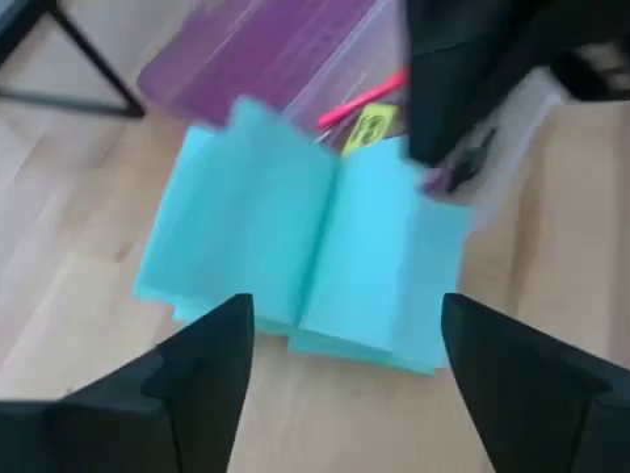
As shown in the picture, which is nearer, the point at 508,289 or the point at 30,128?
the point at 508,289

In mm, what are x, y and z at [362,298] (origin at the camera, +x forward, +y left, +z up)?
(181, -20, -27)

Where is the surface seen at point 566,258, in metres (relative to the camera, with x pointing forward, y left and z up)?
(0.223, -0.133, -0.011)

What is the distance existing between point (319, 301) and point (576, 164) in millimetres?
175

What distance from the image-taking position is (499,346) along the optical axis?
0.08 m

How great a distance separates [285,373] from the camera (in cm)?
22.4

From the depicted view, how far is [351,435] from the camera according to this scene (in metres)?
0.20

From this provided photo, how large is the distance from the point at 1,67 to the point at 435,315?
1.560ft

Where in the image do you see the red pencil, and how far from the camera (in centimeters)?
(360, 97), 29.1 centimeters

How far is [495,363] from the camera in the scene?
81 millimetres

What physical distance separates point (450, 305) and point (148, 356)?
0.07 m

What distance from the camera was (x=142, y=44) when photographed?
387 millimetres

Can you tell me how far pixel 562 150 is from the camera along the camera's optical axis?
0.829 ft

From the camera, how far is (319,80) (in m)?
0.28

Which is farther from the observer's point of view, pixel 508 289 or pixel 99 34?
pixel 99 34

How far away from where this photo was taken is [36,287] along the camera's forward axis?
0.28m

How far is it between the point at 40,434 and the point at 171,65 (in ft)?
1.11

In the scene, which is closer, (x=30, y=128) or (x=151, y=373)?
(x=151, y=373)
